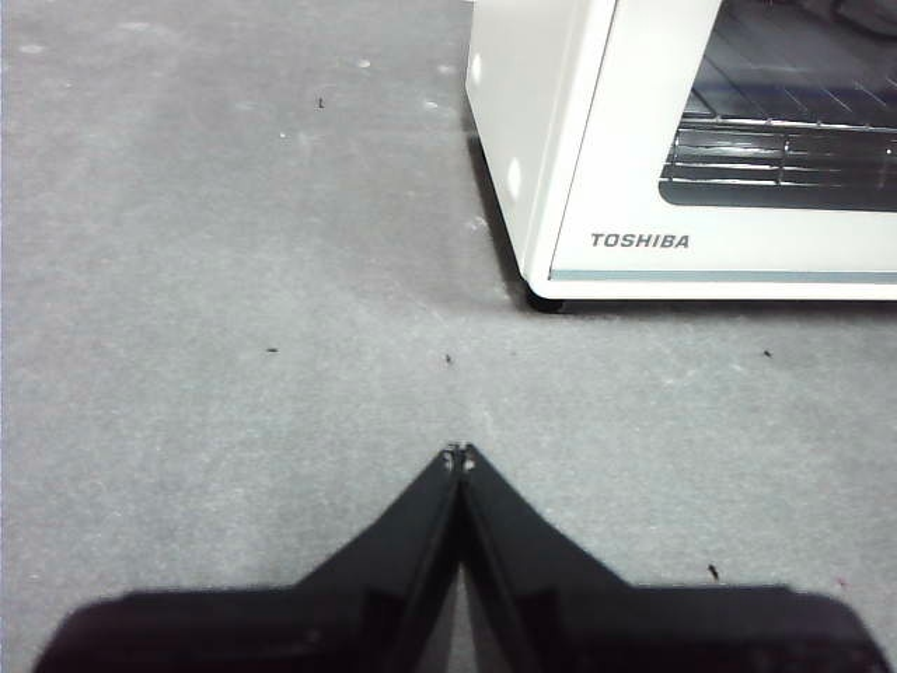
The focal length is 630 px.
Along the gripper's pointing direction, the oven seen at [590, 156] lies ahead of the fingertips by 12.3 cm.
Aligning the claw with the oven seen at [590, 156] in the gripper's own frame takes 4.4 cm to the right and 5.3 cm up.
